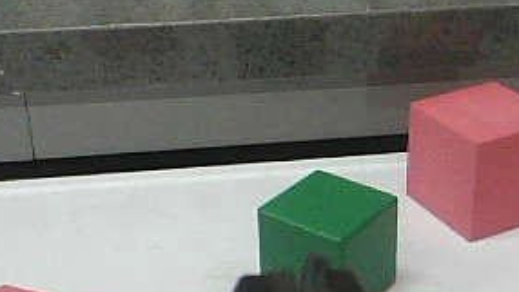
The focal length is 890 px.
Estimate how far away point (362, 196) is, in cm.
41.7
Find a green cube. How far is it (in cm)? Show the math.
Position in the image: (329, 229)
Edges: (259, 214), (397, 245)
Size in pixels = sqrt((397 - 259)**2 + (245 - 214)**2) = 141 px
Actual size ~ 6.7 cm
Distance from the camera = focal length * actual size / size in pixels = 890 * 6.7 / 141 = 42.3 cm
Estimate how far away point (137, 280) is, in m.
0.44
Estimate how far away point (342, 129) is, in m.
0.55
